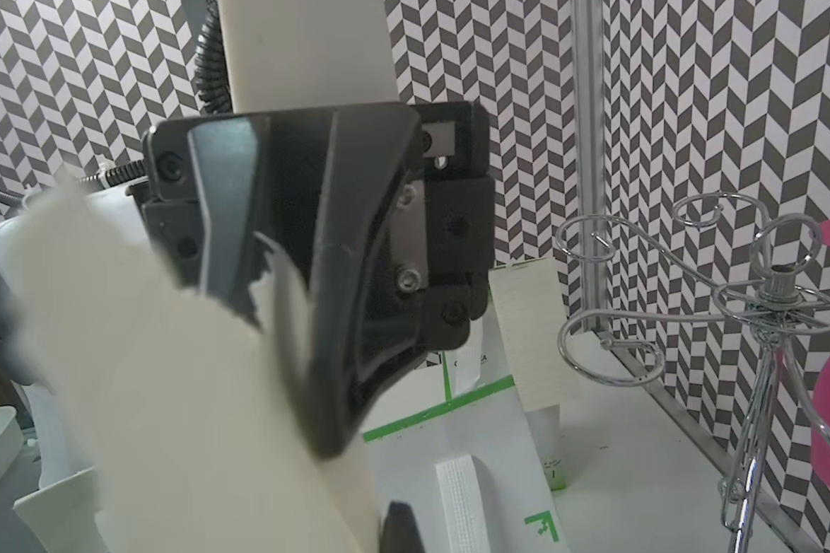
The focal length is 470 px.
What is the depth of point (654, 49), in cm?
56.2
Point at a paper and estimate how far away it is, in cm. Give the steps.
Pixel: (527, 301)
Edges: (503, 342), (559, 328)
Size in pixels = √((559 − 503)² + (342 − 328)²) = 58 px
Real size ≈ 5.9 cm
Depth = focal length × real size / size in pixels = 470 × 5.9 / 58 = 47.8 cm
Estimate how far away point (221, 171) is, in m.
0.109
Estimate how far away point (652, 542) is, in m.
0.494
